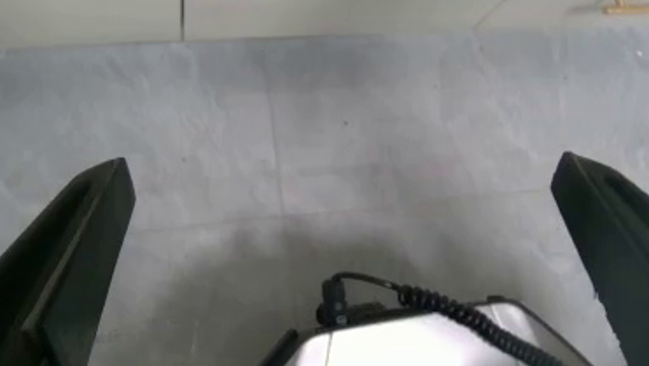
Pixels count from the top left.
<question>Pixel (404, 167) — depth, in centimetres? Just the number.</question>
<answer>85.1</answer>
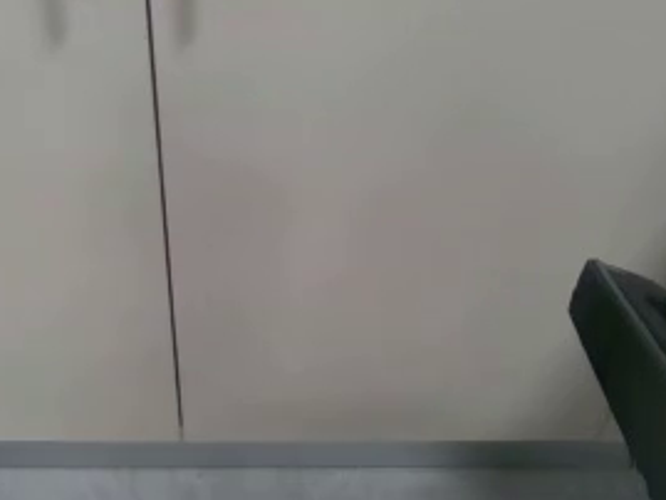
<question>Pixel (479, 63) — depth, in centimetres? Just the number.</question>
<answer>54.5</answer>
